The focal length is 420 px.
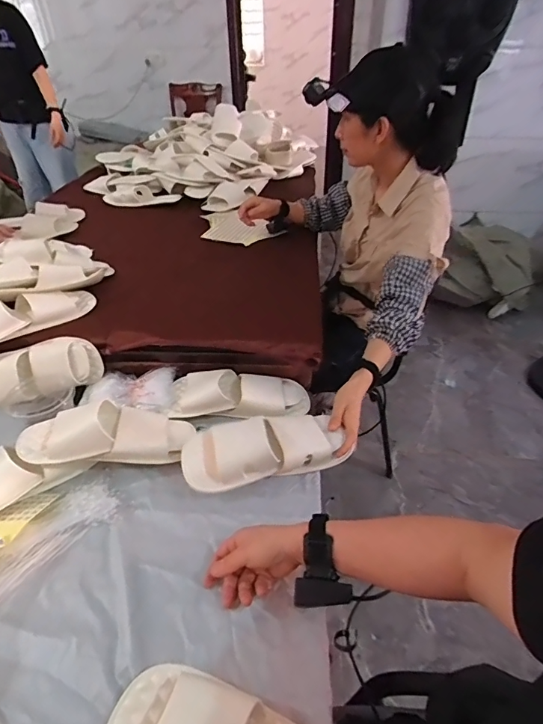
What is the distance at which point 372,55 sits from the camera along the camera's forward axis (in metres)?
0.875

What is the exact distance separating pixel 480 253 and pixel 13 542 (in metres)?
2.389

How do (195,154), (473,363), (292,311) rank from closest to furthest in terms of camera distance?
(292,311) → (195,154) → (473,363)

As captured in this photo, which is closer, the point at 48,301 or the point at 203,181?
the point at 48,301

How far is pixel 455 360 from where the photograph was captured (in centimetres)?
204.7

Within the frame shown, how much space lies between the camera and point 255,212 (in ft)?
3.900

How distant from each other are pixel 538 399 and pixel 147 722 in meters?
1.831

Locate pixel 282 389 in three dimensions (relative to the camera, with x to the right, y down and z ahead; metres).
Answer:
(0.022, 0.055, 0.850)

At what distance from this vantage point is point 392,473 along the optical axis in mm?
1528

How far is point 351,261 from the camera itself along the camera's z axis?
1249mm

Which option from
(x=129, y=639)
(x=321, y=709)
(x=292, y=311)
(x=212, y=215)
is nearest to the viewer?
(x=321, y=709)

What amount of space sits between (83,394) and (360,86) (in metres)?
0.895

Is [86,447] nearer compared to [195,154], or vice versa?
[86,447]

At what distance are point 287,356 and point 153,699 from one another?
0.552 metres

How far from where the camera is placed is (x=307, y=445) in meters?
0.707

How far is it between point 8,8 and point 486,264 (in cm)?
266.0

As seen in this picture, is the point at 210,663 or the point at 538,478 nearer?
the point at 210,663

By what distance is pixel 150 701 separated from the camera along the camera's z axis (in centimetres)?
46.0

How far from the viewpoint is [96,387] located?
0.828m

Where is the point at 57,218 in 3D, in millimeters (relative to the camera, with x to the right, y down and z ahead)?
(-669, -447, 1322)

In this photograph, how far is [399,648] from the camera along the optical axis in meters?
1.094

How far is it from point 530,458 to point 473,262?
115.3 cm

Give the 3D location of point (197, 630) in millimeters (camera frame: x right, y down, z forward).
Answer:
(-93, 336, 531)
